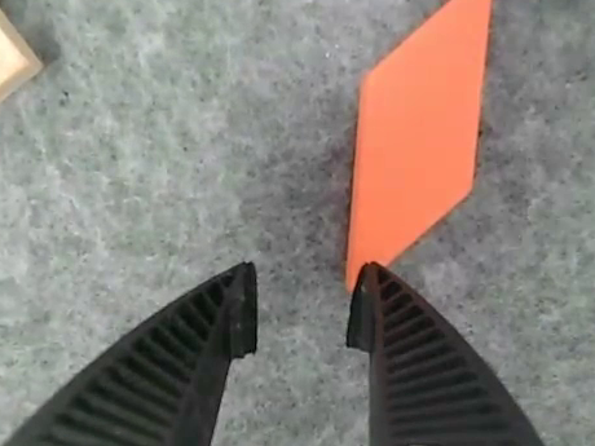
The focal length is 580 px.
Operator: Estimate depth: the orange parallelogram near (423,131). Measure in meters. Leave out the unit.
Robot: 0.126
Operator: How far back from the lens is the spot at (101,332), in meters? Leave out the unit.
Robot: 0.139
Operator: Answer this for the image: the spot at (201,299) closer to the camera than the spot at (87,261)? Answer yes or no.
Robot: yes
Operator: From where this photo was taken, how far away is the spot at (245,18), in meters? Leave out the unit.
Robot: 0.127
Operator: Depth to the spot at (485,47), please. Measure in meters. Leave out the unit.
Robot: 0.124
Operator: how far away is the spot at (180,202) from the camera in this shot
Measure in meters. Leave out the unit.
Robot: 0.134
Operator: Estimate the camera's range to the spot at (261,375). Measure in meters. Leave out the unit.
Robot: 0.142
